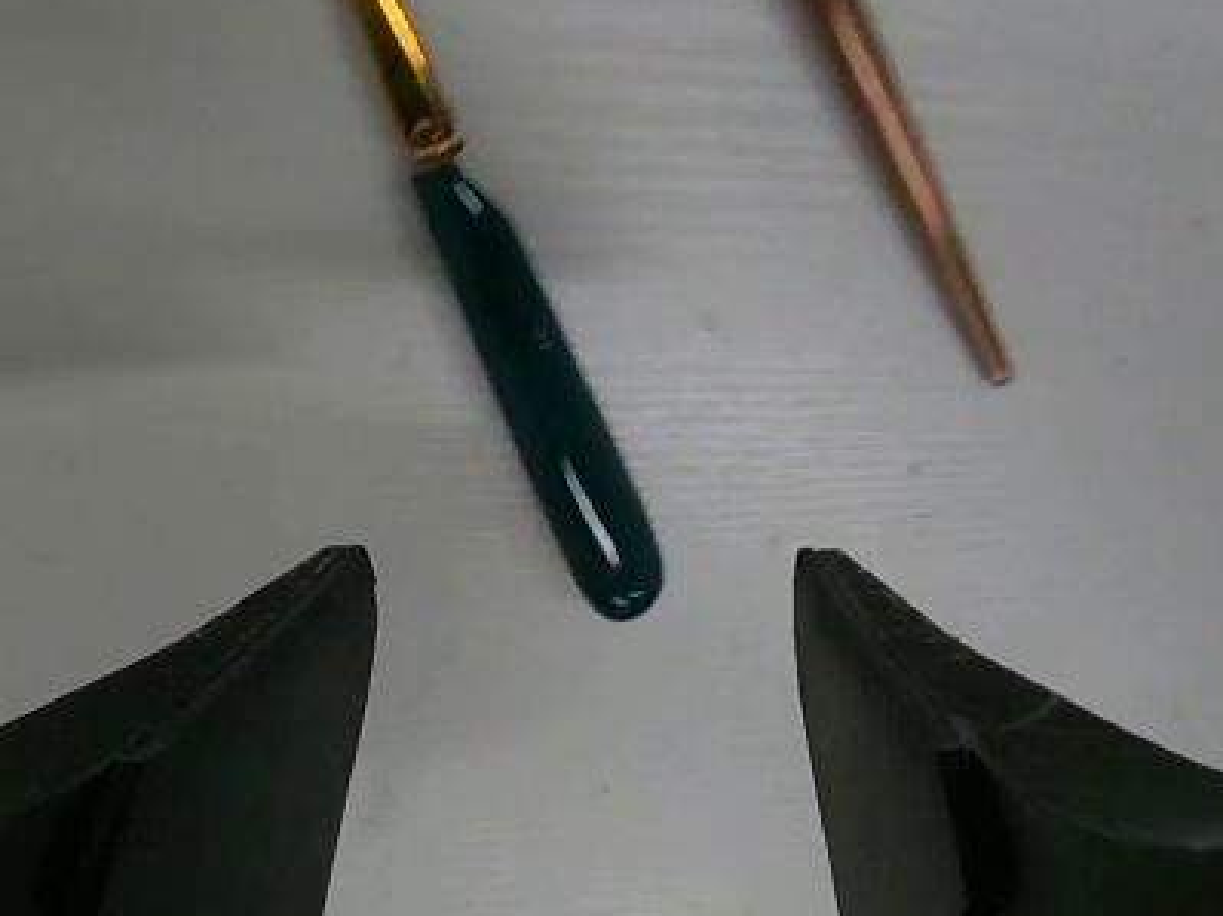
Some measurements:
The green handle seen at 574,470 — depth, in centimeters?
About 19.2cm.
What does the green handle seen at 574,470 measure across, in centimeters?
About 1.3cm, judging by the image.
